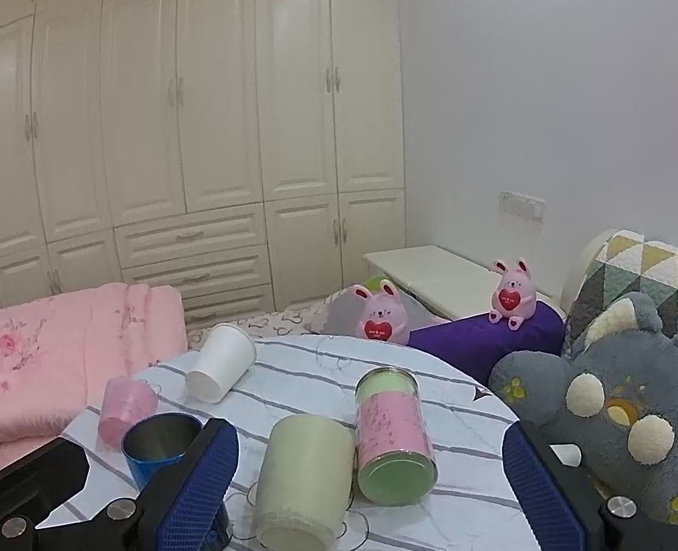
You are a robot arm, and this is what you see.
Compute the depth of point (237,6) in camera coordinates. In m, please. 1.731 m
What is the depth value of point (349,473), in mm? 302 mm
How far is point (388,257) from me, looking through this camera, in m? 1.919 m
